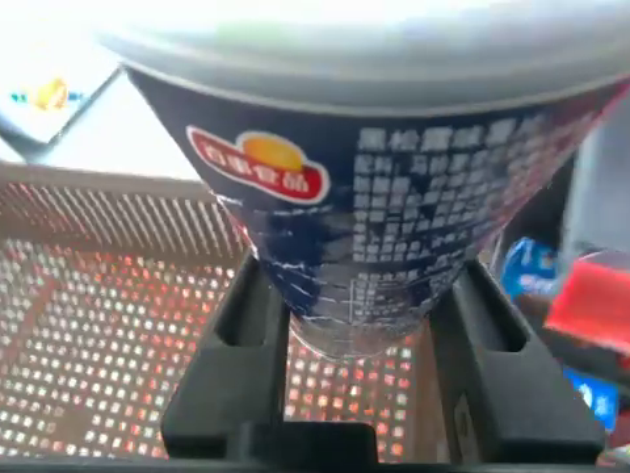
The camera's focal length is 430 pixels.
**Question:** What depth does the camera see the surface at x=113, y=365 at?
**Answer:** Roughly 33.9 cm.

**Question:** What distance is the surface at x=26, y=277 from the camera at?
**Answer:** Roughly 38.8 cm.

**Question:** Distance from camera: which is greater, the surface at x=310, y=410 or the surface at x=106, y=272?
**Answer:** The surface at x=106, y=272.

**Question:** Distance, the surface at x=15, y=300 to the surface at x=113, y=365?
**Answer:** Roughly 12.1 cm.

**Question:** Work out how far the surface at x=175, y=308 is from the camera's viewpoint.
**Answer:** Roughly 35.8 cm.

